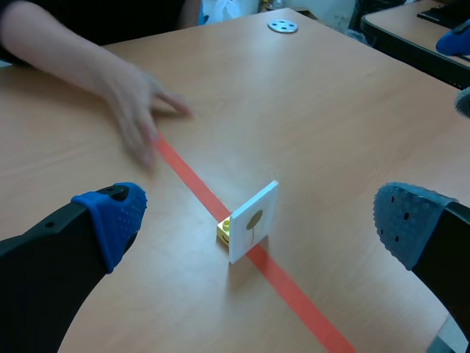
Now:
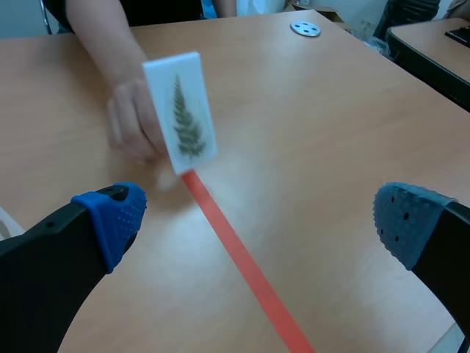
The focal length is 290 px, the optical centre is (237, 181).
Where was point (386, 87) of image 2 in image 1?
[368, 70]
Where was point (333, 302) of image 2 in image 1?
[347, 280]
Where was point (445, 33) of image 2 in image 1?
[417, 15]
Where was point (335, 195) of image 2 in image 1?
[334, 178]
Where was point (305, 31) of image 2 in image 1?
[283, 28]
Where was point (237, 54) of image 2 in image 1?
[220, 57]
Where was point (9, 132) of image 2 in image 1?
[6, 157]
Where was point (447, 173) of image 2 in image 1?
[440, 144]
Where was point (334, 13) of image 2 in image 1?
[308, 11]
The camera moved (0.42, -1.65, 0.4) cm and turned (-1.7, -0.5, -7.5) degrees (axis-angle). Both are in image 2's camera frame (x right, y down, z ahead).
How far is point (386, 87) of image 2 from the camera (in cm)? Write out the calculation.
In image 1: (368, 70)
Lens distortion: small
Without the rotation = (368, 70) rotated by (1.7, 0.5, 7.5) degrees = (387, 78)
Shift in y = 78 - 87 = -9 px, too small to triangulate
Depth ≈ 54.8 cm
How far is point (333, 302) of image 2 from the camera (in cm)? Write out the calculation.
In image 1: (347, 280)
Lens distortion: small
Without the rotation = (347, 280) rotated by (1.7, 0.5, 7.5) degrees = (336, 284)
Shift in y = 284 - 302 = -18 px
Pixels from centre = 284 - 181 = 103 px
Depth = (focal length × move down - pixels from centre × move ahead) / shift = (290 × (-1.65) - 103 × 0.4) / (-18) = (-478.5 - 41.2) / (-18) = -519.7 / (-18) = 28.9 cm
